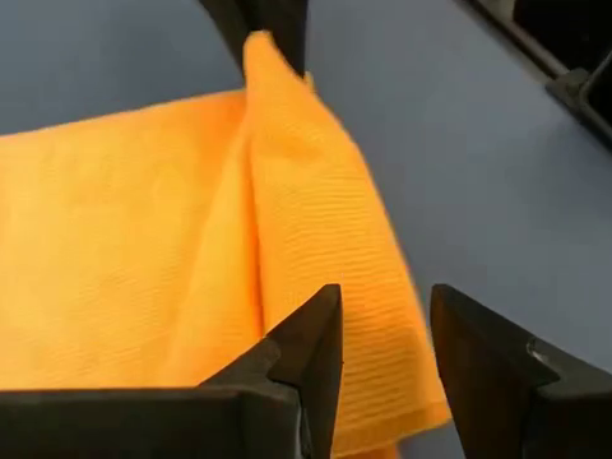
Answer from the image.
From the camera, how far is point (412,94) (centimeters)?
19.6

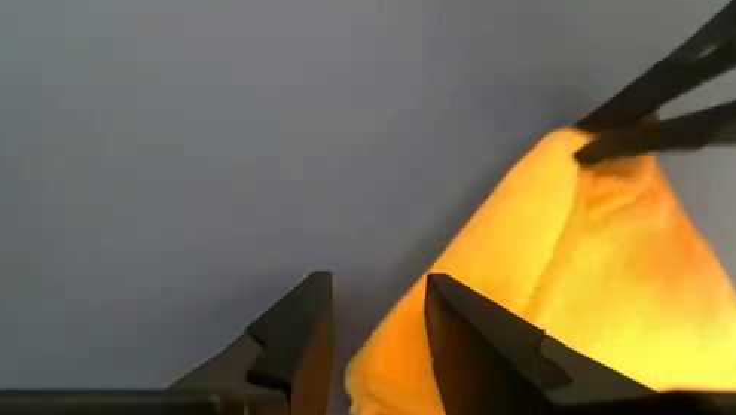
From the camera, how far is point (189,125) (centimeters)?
10.5

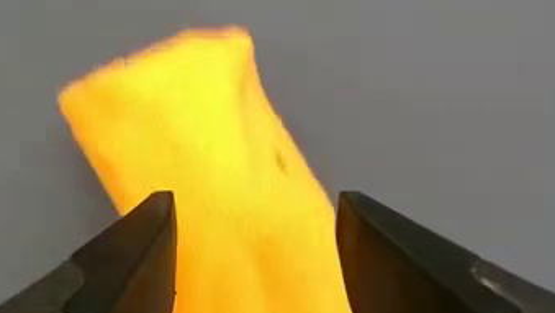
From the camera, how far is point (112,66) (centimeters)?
17.0

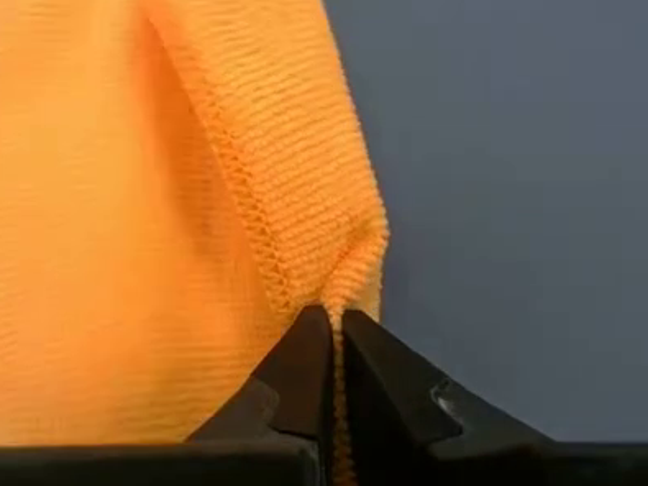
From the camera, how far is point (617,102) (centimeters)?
13.9

